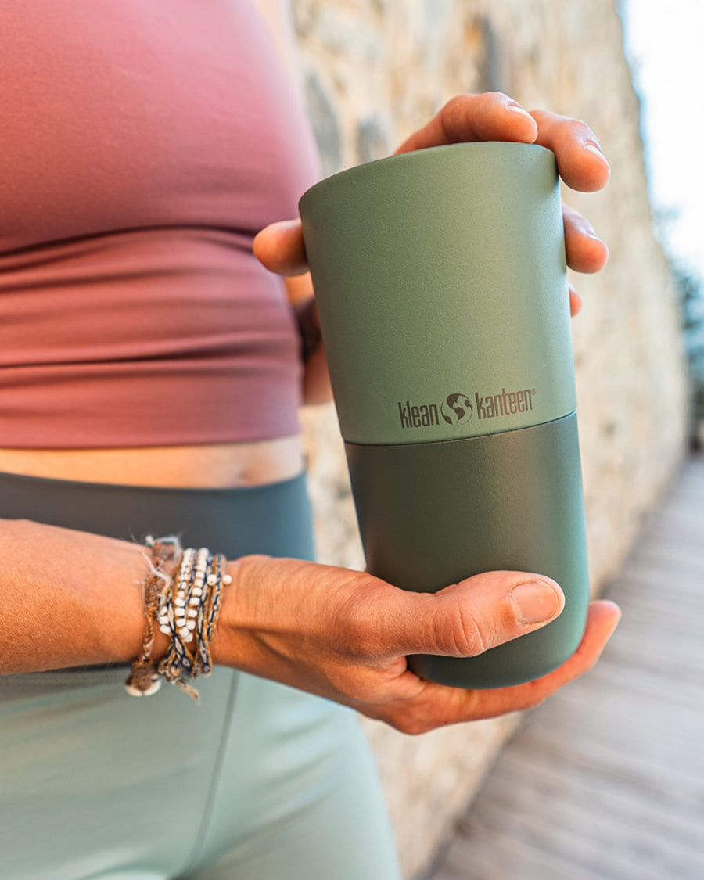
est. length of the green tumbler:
16.1 cm
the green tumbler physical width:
7.2 cm
